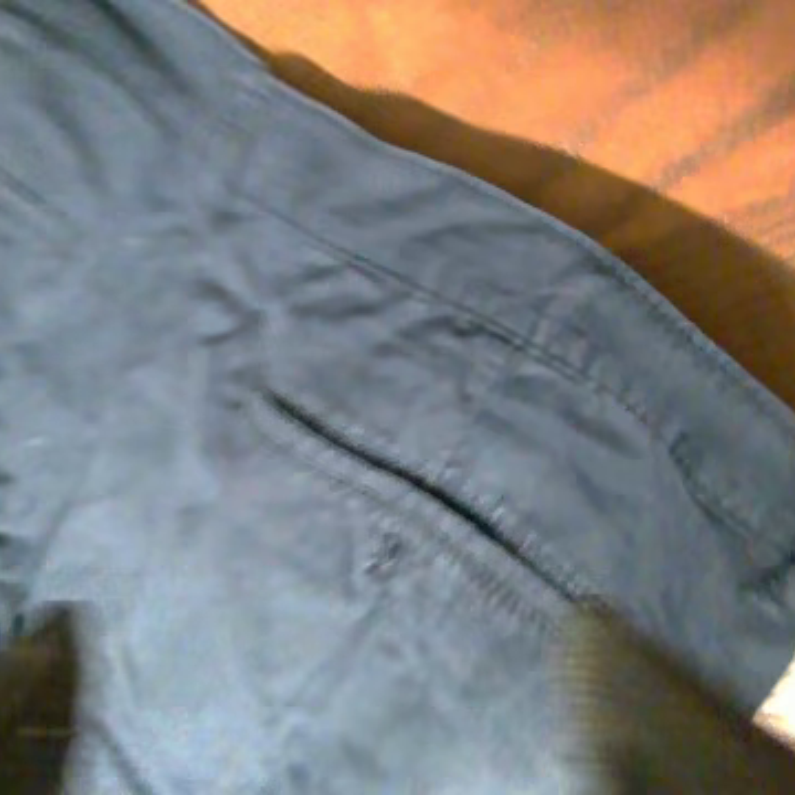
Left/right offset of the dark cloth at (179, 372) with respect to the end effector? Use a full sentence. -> Measured left/right from the fingertips, the dark cloth at (179, 372) sits 2.3 in left.
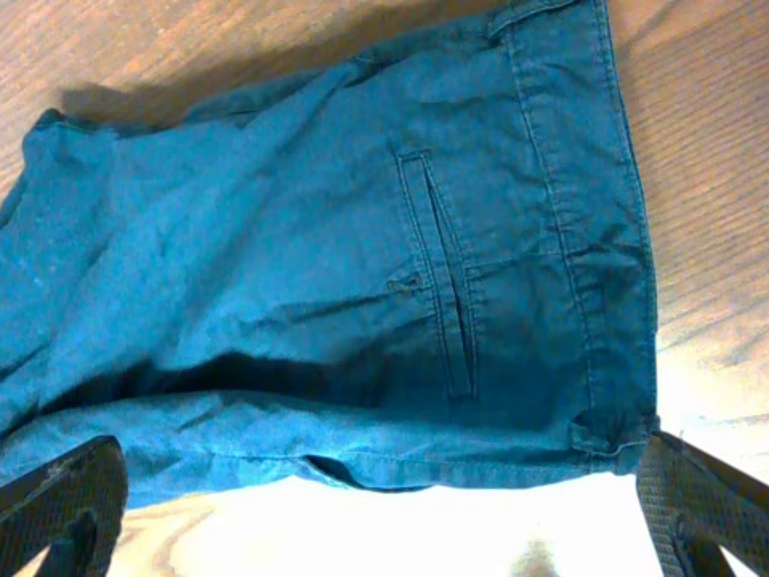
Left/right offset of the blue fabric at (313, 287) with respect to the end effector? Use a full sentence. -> Measured left/right from the fingertips, the blue fabric at (313, 287) sits 1.6 in left.
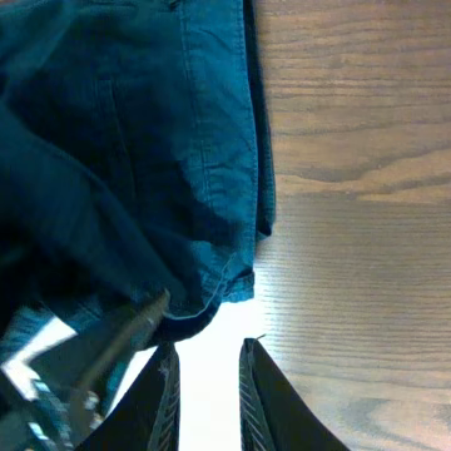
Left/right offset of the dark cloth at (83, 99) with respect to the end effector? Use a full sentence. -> Measured left/right from the fingertips, the dark cloth at (83, 99) sits 3.8 in left.
